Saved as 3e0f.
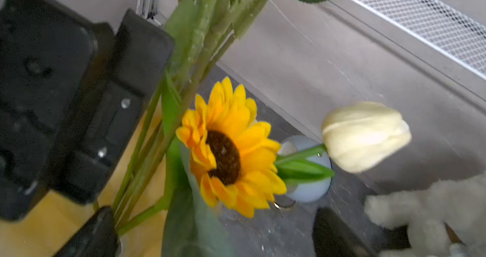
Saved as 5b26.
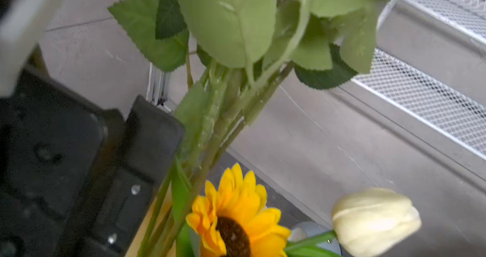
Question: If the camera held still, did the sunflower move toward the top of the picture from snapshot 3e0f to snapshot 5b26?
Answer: no

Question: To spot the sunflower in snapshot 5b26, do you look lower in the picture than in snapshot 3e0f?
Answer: yes

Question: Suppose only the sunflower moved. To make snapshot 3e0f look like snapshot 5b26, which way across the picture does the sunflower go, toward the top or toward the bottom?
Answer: toward the bottom

